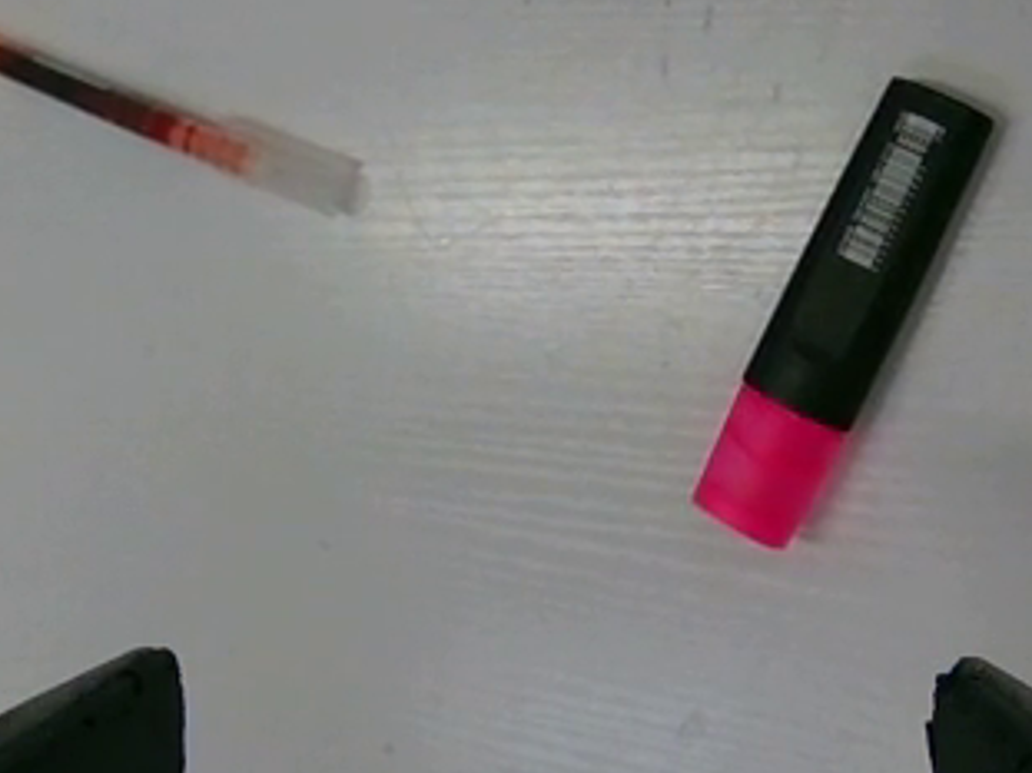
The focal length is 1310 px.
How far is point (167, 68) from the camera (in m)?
0.364
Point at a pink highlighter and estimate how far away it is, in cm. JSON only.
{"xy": [874, 250], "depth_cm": 27.7}
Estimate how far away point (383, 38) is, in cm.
33.2
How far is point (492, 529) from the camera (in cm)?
34.9
